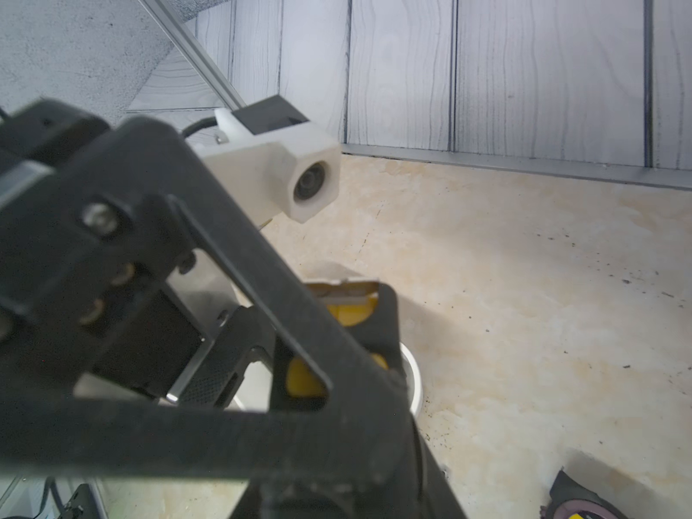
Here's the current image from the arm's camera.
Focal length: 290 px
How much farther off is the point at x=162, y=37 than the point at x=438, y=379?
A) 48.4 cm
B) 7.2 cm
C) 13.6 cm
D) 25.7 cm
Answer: D
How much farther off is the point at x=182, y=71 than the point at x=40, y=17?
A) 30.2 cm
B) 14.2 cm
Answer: B
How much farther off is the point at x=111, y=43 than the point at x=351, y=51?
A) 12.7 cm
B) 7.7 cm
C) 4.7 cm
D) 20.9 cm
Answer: B
